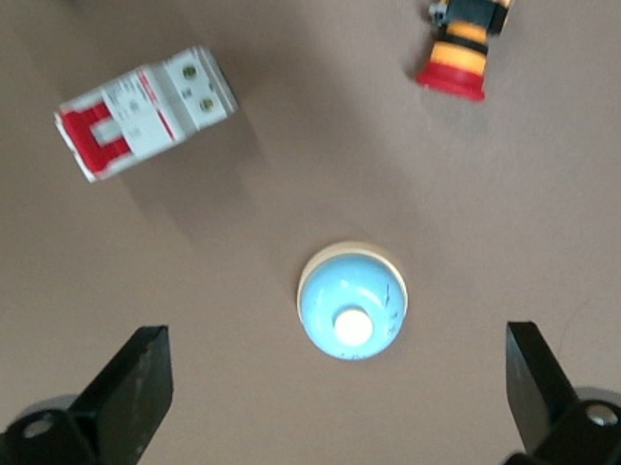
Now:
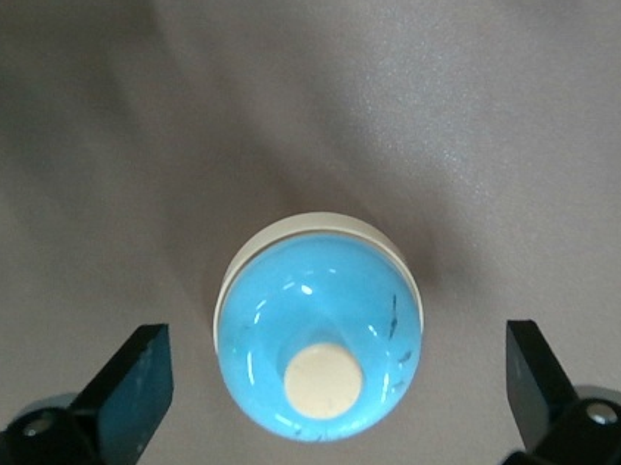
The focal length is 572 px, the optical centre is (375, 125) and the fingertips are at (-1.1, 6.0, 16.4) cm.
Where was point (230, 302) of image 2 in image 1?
[306, 291]
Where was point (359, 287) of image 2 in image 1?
[369, 281]
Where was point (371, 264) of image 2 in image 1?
[375, 269]
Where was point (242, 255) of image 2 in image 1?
[310, 265]
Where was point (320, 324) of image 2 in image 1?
[350, 300]
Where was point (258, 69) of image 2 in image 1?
[314, 169]
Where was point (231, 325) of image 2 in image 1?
[307, 302]
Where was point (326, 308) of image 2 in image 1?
[353, 292]
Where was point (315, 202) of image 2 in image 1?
[346, 235]
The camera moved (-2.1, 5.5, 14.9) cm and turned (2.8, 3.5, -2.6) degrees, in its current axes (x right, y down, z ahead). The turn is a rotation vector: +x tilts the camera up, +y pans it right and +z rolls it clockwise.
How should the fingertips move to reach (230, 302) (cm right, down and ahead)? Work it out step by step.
Match in image 1: (306, 291)
Lens distortion: small
Without the rotation = (306, 291) rotated by (-2.8, -3.5, 2.6) degrees = (261, 319)
Disparity in x = 261 - 230 = 31 px
Pixels from centre = 261 - 375 = -114 px
Depth = (focal length * move right - pixels from centre * move ahead) / disparity = (572 * (-2.1) - (-114) * 14.9) / 31 = (-1201.2 - (-1698.6)) / 31 = 497.4 / 31 = 16.0 cm
Right of the camera = (x - centre x) * depth / focal length = (230 - 375) * 16.0 / 572 = -4.1 cm
Down from the camera = (y - centre y) * depth / focal length = (302 - 125) * 16.0 / 572 = 5.0 cm
From the fingertips = (right, down, depth) - fingertips = (-4.1, 5.0, 16.0) - (-1.1, 6.0, 16.4) = (-3.0, -1.0, -0.4) cm
Between the fingers? maybe
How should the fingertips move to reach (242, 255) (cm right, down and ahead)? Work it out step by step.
Match in image 1: (310, 265)
Lens distortion: small
Without the rotation = (310, 265) rotated by (-2.8, -3.5, 2.6) degrees = (266, 292)
Disparity in y = 292 - 255 = 37 px
Pixels from centre = 292 - 125 = 167 px
Depth = (focal length * move down - pixels from centre * move ahead) / disparity = (572 * 5.5 - 167 * 14.9) / 37 = (3146 - 2488.3) / 37 = 657.7 / 37 = 17.8 cm
Right of the camera = (x - centre x) * depth / focal length = (242 - 375) * 17.8 / 572 = -4.1 cm
Down from the camera = (y - centre y) * depth / focal length = (255 - 125) * 17.8 / 572 = 4.0 cm
From the fingertips = (right, down, depth) - fingertips = (-4.1, 4.0, 17.8) - (-1.1, 6.0, 16.4) = (-3.0, -2.0, 1.4) cm
Between the fingers? no
